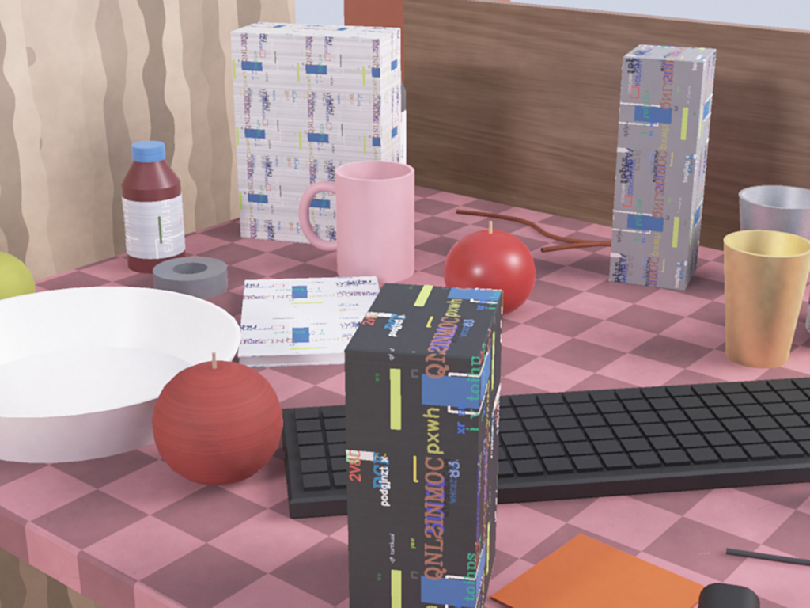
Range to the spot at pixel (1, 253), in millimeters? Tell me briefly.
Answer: Roughly 1011mm from the viewpoint.
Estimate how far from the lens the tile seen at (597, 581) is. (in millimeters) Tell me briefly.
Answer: 679mm or so.
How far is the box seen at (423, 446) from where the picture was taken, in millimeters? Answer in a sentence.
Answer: The depth is 584mm.
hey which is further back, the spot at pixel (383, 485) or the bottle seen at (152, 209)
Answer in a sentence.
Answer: The bottle seen at (152, 209) sits farther back.
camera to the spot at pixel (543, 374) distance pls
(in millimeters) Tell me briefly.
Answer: Around 944mm.
